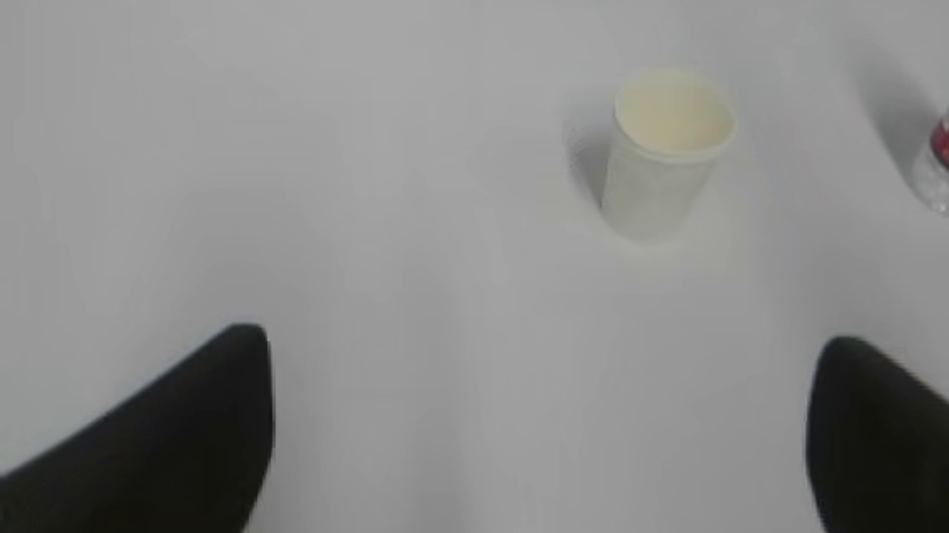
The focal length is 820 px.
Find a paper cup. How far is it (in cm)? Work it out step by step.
Location: (674, 129)
Edge pixels: (658, 239), (681, 71)
Apparent size = √((681 − 658)² + (239 − 71)²) = 170 px
Physical size ≈ 10.2 cm
Depth = focal length × physical size ÷ apparent size = 820 × 10.2 ÷ 170 = 49.2 cm
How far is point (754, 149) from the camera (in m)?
0.573
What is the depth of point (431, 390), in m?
0.414
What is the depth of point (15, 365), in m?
0.397
